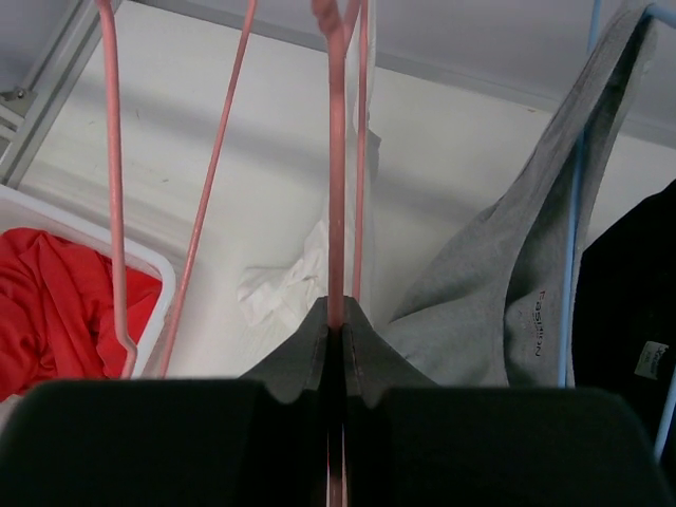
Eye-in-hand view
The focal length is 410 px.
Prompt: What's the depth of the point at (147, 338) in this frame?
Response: 42.0 cm.

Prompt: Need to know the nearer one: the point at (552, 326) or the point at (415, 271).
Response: The point at (552, 326).

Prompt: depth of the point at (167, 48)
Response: The point at (167, 48) sits about 62.2 cm away.

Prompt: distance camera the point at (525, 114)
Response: Somewhere near 54.0 cm.

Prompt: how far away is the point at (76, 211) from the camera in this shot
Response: Roughly 57.9 cm from the viewpoint.

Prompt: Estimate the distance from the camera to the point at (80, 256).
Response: Close to 49.7 cm.

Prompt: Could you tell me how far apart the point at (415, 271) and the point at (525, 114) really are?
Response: 25.8 cm or so.

